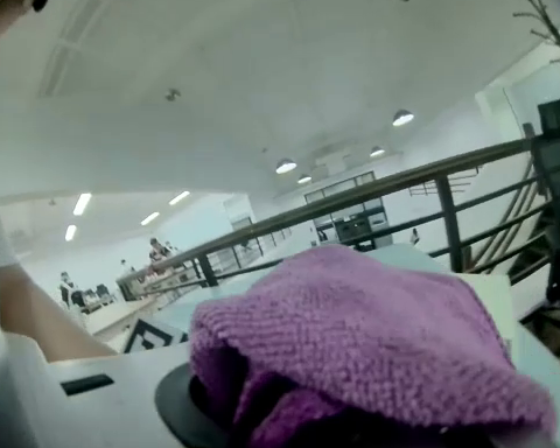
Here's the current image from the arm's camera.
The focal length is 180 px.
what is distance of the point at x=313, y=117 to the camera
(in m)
4.0 m
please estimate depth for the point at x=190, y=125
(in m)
2.8 m
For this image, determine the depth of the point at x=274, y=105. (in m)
3.3 m
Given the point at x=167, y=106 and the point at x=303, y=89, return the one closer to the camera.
the point at x=167, y=106
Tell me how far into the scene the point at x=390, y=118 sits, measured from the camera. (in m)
4.3 m
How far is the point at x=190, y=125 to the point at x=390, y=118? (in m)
5.2 m
